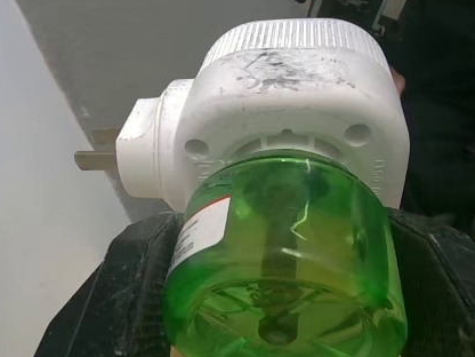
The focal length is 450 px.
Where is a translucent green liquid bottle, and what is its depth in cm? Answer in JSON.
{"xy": [282, 300], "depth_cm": 7.0}
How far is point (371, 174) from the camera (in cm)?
9.7
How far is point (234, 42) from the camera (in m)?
0.099
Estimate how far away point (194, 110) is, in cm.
9.3
